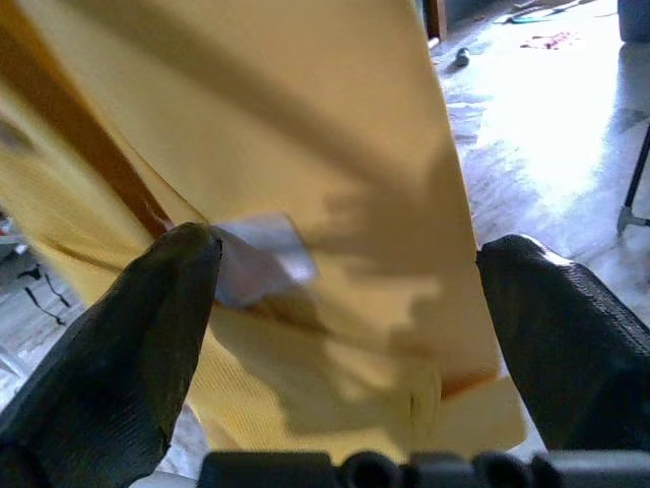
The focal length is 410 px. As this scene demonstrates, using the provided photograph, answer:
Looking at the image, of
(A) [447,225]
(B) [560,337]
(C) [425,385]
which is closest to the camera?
(B) [560,337]

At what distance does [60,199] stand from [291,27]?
0.07 meters

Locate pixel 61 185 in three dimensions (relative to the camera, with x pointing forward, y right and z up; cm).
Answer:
(9.4, -6.1, 1.2)

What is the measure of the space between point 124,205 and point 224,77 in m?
0.04

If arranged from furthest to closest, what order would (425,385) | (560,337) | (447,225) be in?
(425,385) → (447,225) → (560,337)

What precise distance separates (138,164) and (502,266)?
0.287ft

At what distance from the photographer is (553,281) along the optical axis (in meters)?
0.08

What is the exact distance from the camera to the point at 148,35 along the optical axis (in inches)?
2.84

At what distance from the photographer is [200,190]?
0.344 feet

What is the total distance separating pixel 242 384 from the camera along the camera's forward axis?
0.12 m

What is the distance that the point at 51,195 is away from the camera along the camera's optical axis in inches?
3.68

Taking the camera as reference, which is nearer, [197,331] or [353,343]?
[197,331]

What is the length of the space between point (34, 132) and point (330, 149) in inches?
2.45

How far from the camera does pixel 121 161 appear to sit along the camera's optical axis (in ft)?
0.33

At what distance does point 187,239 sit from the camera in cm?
8.9

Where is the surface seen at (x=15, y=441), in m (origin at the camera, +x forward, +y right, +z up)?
(0.055, -0.041, -0.027)

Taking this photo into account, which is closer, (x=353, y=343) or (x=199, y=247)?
(x=199, y=247)

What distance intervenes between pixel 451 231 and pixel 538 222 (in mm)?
1000

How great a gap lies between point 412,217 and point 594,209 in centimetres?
106.8

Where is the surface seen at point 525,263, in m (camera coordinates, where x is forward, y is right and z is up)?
(0.083, 0.040, -0.005)

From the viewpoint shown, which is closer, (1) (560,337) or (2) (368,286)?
(1) (560,337)

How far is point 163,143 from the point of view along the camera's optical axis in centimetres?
9.7

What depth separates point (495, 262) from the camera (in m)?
0.09
